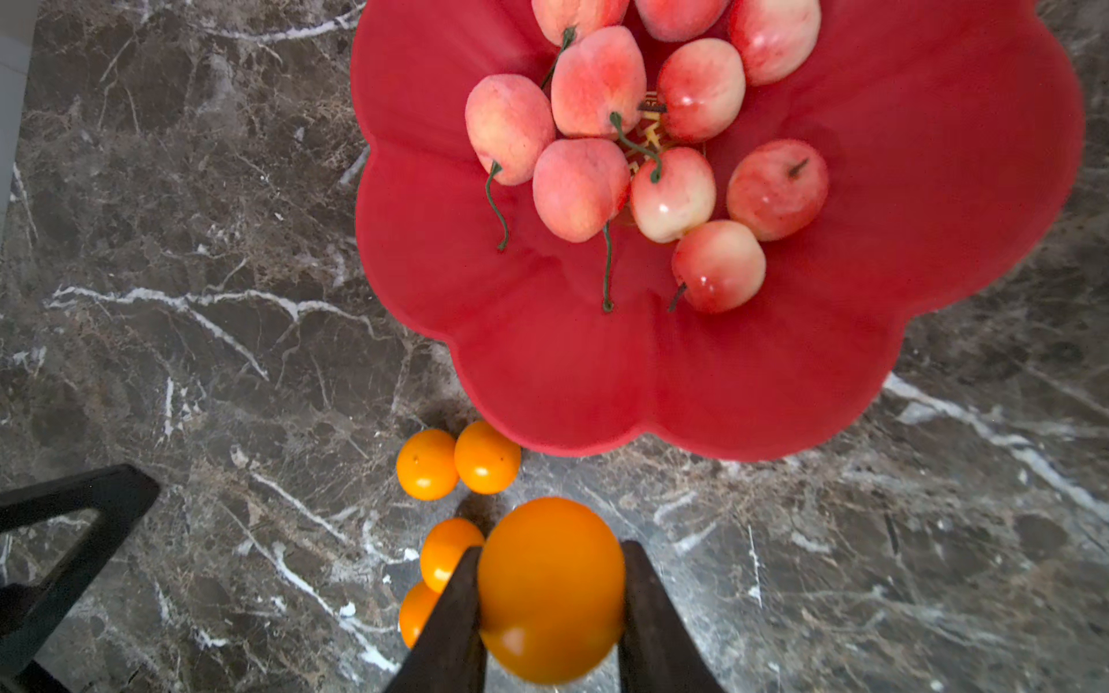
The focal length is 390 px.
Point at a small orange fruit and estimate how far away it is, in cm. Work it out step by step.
Position in the image: (425, 460)
Edge pixels: (397, 468), (454, 462)
Size in the image = √((454 − 397)² + (468 − 462)²) = 57 px
True size ≈ 2.8 cm
Depth = focal length × true size / size in the image = 390 × 2.8 / 57 = 19.2 cm
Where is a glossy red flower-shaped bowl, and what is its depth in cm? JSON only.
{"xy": [933, 97], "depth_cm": 13.1}
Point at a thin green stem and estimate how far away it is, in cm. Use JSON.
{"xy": [614, 116], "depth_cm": 16.2}
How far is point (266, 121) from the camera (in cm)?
25.3
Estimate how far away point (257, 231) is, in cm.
25.5
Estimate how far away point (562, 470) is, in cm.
20.3
